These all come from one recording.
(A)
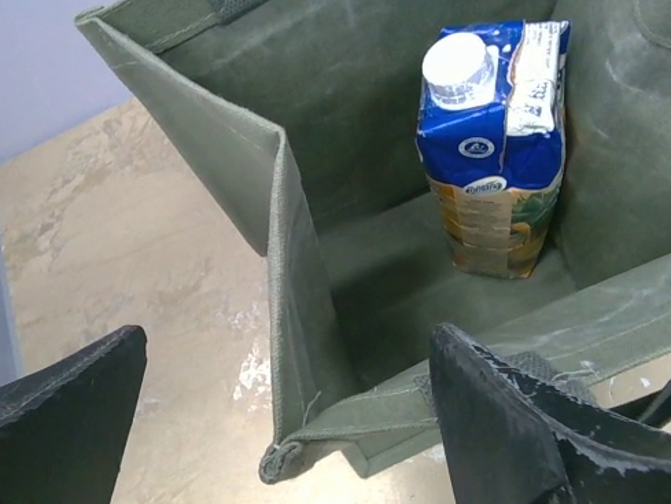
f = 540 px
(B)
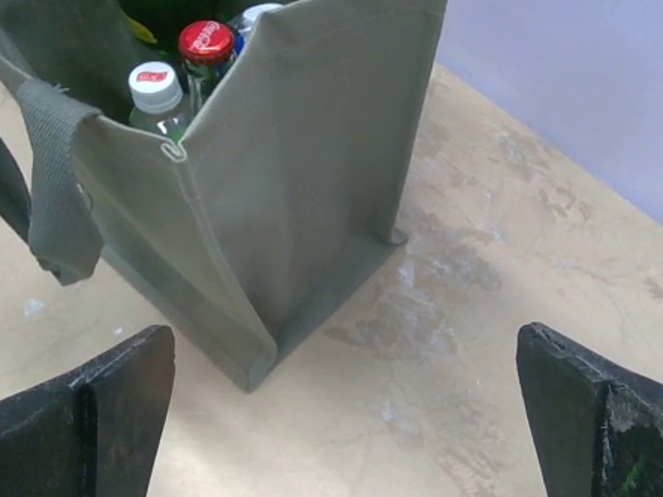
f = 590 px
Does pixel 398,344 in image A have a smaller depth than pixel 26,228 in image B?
No

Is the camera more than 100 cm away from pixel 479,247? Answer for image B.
No

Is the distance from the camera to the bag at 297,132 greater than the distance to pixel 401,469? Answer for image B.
No

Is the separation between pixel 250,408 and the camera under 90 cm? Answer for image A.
Yes

